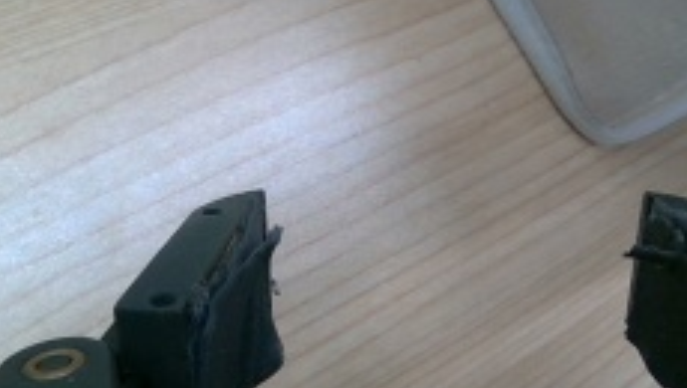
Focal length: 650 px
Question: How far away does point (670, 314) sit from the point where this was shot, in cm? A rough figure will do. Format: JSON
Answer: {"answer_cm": 9}

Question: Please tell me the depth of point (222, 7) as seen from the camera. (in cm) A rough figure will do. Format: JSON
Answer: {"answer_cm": 15}

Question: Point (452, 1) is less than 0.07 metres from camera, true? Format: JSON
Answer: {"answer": false}

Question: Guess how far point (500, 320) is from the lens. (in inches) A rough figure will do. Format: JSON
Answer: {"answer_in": 6}

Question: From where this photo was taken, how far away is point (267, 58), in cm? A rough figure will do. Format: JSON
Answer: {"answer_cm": 15}

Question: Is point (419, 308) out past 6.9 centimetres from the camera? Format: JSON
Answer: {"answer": true}

